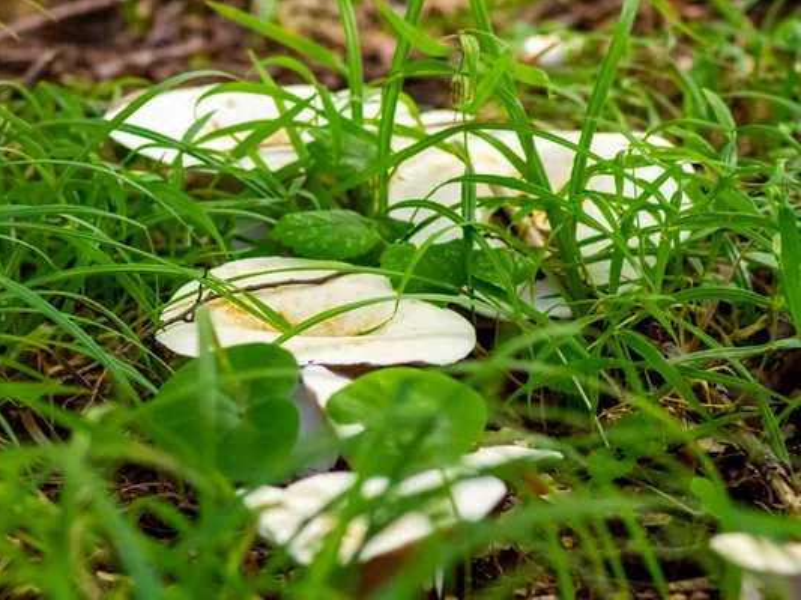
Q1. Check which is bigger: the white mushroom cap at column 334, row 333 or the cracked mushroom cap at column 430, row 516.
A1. The white mushroom cap.

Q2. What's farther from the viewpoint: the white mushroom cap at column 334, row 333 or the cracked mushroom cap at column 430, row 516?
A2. the white mushroom cap

